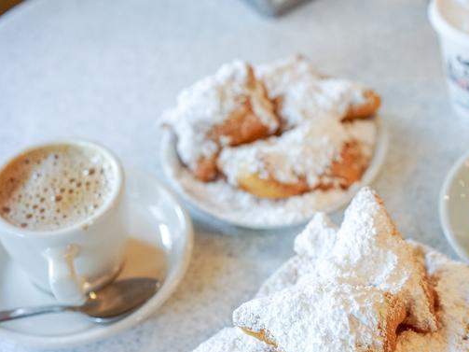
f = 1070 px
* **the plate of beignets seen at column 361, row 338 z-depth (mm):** 580
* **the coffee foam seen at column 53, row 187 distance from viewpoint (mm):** 693
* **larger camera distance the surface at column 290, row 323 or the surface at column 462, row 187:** surface at column 462, row 187
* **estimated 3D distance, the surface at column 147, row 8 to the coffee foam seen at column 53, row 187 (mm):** 341
